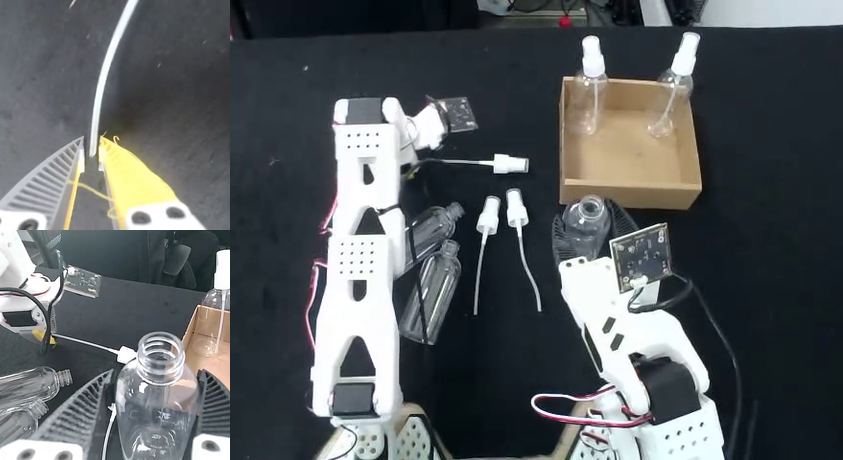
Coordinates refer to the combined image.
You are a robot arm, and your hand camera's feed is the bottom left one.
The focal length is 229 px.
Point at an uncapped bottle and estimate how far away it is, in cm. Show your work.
Position in the image: (156, 404)
Edges: (115, 395), (197, 395)
Apparent span = 197 − 115 = 82 px
Actual span ≈ 4.0 cm
Distance from the camera = focal length × actual span / apparent span = 229 × 4.0 / 82 = 11.2 cm
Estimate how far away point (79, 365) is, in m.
0.32
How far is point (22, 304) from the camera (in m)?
0.25
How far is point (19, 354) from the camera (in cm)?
33.0
